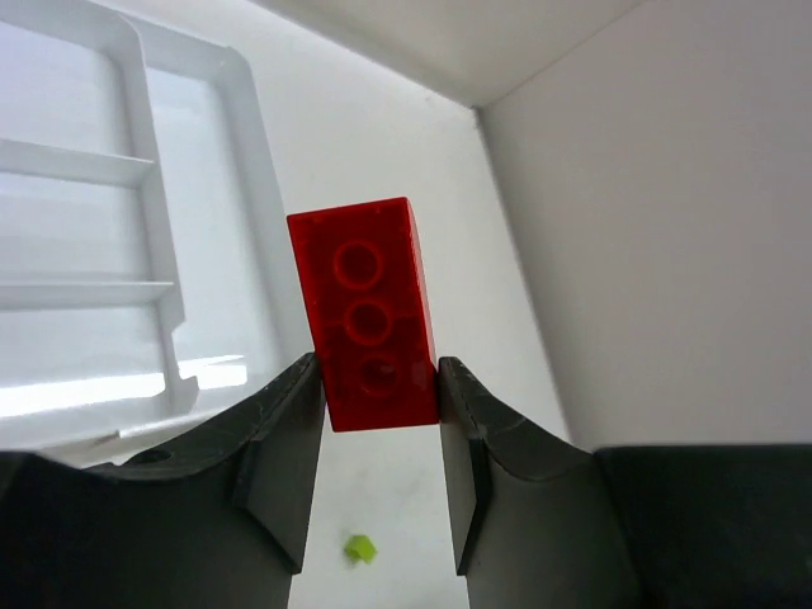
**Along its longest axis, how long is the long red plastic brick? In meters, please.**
About 0.062 meters

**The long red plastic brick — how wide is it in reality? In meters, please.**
About 0.032 meters

